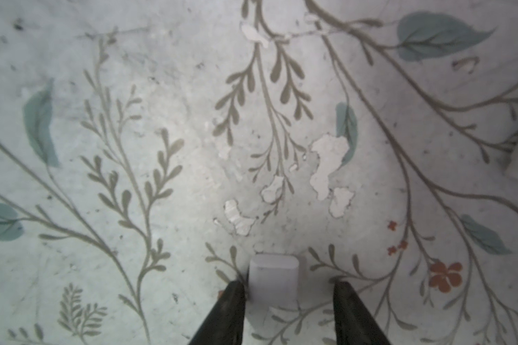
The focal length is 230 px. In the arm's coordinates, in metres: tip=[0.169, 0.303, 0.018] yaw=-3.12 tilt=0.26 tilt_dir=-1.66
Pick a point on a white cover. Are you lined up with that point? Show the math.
White cover: at (274, 278)
Going straight down, the gripper lands at: (290, 296)
Error right in the picture: about -0.006 m
Error up in the picture: about 0.009 m
Picture right, in the arm's axes = (cos(yaw), sin(yaw)) = (cos(-3.12), sin(-3.12)) = (-1.000, -0.022)
Picture up, in the arm's axes = (-sin(yaw), cos(yaw)) = (0.022, -1.000)
Move = error right * picture right + error up * picture up = -0.006 * (-1.000, -0.022) + 0.009 * (0.022, -1.000) = (0.006, -0.009) m
Target = tip + move = (0.169, 0.303) + (0.006, -0.009) = (0.175, 0.294) m
Length of the move = sqrt(0.006^2 + (-0.009)^2) = 0.011 m
Lined up (within 0.02 m)? 0.011 < 0.02, so yes
